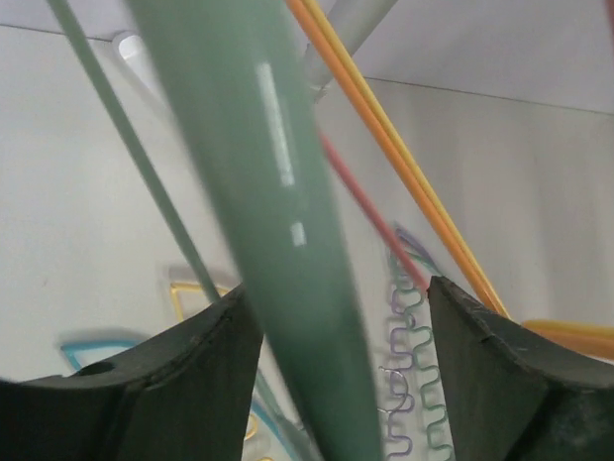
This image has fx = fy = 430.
spatial distance the spot at pixel (x=500, y=331) to the spot at pixel (x=81, y=98) (inches):
19
the spot at pixel (x=104, y=293) distance from the spot at pixel (x=299, y=169) (inches):
15
the spot at pixel (x=364, y=251) → the spot at pixel (x=20, y=330) length (inches):
14
depth reading for the spot at pixel (x=500, y=331) (inches):
3
more distant of the spot at pixel (x=299, y=169) / the spot at pixel (x=20, y=330):
spot at pixel (x=20, y=330)
viewer distance to the spot at pixel (x=171, y=232) (inches):
18
larger camera distance the spot at pixel (x=104, y=293) or the spot at pixel (x=364, y=251):
spot at pixel (x=364, y=251)
measured depth of the spot at pixel (x=81, y=98) (inches):
18
